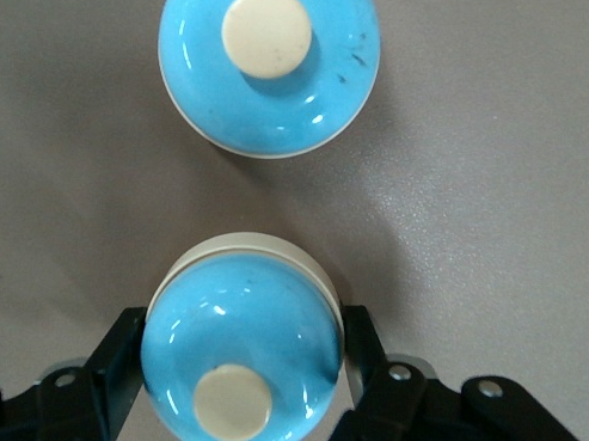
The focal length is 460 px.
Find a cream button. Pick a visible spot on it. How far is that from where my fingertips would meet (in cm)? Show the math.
Where the fingertips would meet: pixel (244, 324), depth ≈ 16.4 cm
Cream button: pixel (233, 403), depth ≈ 11.3 cm
Ahead = object depth - fingertip depth = 11.3 - 16.4 = -5.1 cm
Right of the fingertips ≈ 0.1 cm
Down from the fingertips ≈ 0.1 cm
Distance = √(ahead² + right² + down²) = √((-5.1)² + 0.1² + 0.1²) = 5.1 cm
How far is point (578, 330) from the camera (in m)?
0.148
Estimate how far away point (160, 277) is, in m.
0.151
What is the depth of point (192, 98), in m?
0.114
